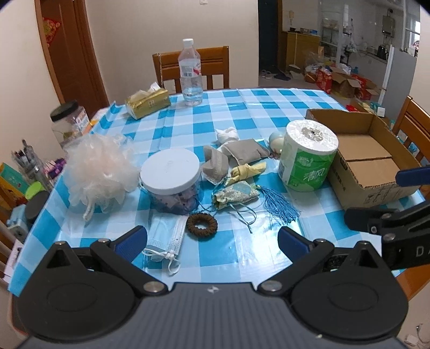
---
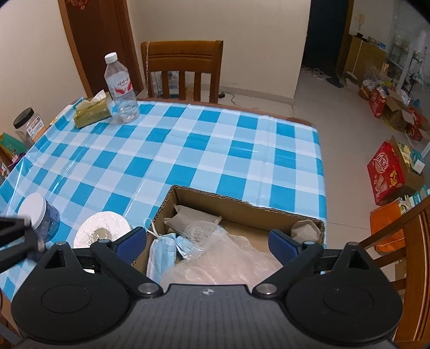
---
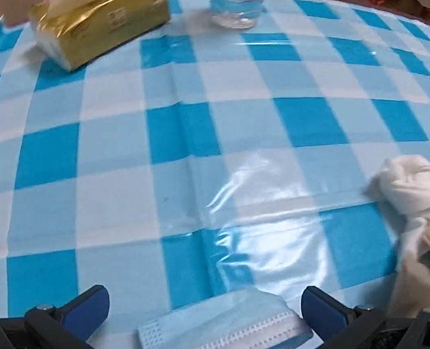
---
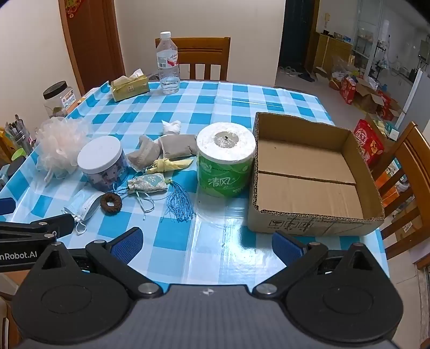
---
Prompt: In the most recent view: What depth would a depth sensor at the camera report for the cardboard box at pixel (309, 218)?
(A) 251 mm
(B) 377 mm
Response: (A) 251 mm

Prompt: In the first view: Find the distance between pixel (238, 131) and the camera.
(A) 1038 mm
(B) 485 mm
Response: (B) 485 mm

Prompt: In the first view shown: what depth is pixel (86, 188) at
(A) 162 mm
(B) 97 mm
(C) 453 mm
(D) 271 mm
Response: (D) 271 mm

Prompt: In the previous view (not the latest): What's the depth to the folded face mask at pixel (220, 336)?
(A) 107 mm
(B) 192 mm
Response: (A) 107 mm

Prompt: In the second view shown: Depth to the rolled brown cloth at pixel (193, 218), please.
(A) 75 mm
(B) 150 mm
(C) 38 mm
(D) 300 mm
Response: (D) 300 mm

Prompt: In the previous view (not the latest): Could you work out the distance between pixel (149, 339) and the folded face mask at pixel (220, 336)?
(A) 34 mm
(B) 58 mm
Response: (A) 34 mm

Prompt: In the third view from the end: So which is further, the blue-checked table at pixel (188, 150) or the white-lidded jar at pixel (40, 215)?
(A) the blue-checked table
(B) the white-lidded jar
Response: (A) the blue-checked table

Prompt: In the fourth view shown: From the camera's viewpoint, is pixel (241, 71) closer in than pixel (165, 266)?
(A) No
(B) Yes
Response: (A) No

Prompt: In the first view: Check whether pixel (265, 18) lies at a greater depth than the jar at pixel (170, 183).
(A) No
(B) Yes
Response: (B) Yes

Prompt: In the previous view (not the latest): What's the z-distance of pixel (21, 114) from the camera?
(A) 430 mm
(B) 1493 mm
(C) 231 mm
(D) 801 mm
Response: (C) 231 mm

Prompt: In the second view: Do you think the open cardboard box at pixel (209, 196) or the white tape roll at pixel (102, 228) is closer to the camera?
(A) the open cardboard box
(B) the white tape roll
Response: (B) the white tape roll

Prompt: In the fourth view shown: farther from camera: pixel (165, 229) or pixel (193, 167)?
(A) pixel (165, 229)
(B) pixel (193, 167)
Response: (B) pixel (193, 167)

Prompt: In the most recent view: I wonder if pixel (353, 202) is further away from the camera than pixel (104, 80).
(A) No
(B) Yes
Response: (A) No

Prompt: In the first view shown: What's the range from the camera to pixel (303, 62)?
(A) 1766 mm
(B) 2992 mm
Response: (B) 2992 mm

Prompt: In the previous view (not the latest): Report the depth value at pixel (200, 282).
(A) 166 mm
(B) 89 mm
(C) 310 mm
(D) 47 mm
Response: (A) 166 mm

